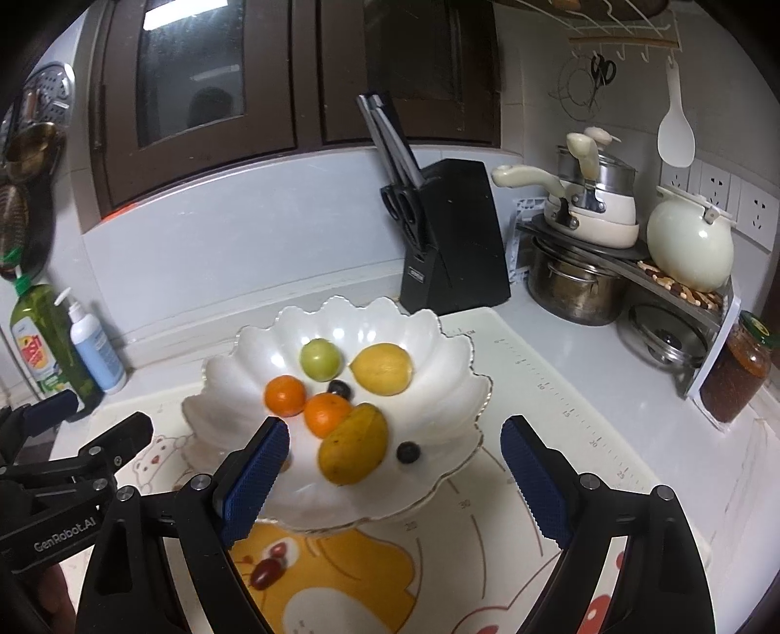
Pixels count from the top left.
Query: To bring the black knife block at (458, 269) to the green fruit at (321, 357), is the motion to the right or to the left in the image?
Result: left
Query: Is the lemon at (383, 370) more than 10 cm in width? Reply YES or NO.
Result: NO
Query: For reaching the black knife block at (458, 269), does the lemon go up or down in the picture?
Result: up
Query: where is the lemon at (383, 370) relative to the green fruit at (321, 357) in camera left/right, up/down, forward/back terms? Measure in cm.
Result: right by 7.0 / down by 1.0 / back by 3.0
